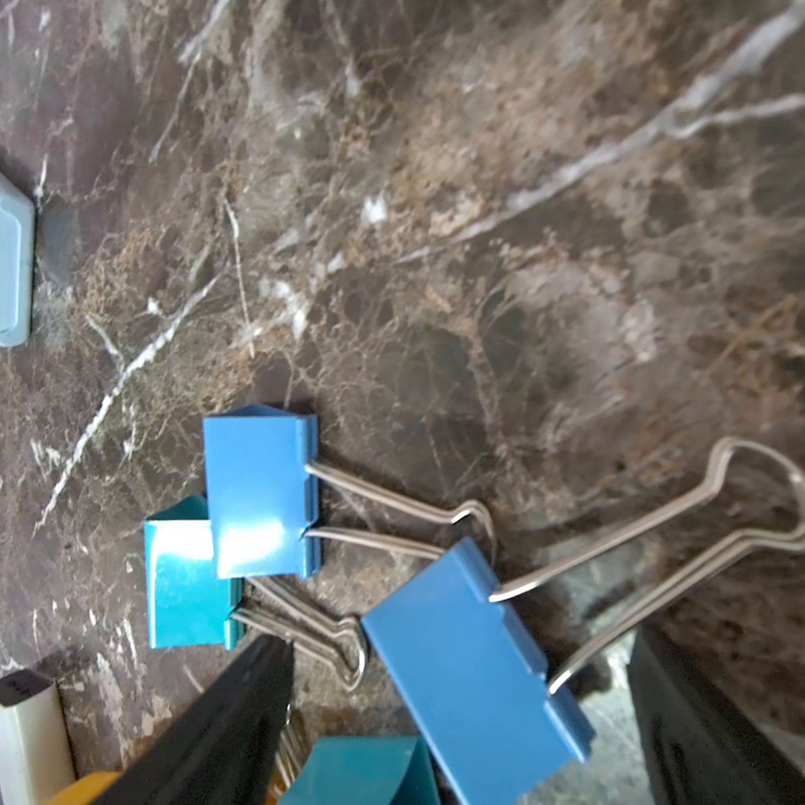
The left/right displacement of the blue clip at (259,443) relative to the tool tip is 6.2 cm left.
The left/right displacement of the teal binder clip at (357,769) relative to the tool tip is 3.1 cm left.
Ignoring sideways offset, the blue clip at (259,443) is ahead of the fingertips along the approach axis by 5.9 cm.
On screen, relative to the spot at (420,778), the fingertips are higher.
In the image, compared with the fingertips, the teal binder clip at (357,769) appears lower.
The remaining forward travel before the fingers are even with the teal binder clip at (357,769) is 1.7 cm.
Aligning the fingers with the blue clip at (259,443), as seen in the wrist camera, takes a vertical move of 1.4 cm up.
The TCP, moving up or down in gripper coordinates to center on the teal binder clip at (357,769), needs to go 7.3 cm down.
